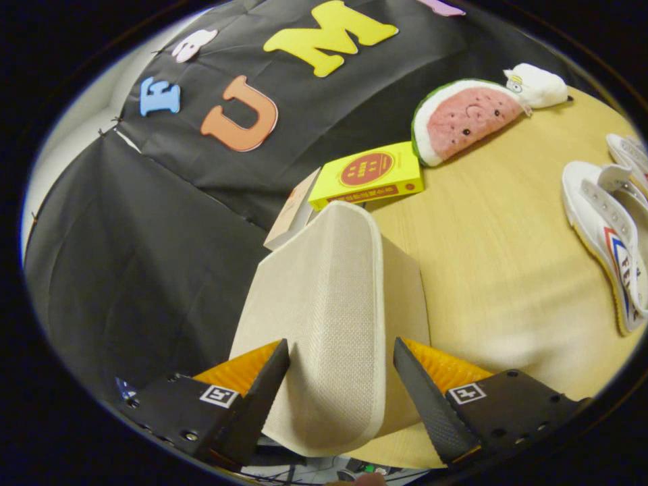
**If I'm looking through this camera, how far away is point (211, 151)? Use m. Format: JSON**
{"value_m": 0.744}

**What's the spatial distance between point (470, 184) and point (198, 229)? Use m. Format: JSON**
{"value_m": 0.929}

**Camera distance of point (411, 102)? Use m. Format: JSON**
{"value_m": 0.477}

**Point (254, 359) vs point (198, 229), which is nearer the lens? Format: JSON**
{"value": "point (254, 359)"}

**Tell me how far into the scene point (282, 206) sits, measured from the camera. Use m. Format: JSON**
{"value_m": 0.908}

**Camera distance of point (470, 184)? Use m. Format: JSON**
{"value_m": 0.299}

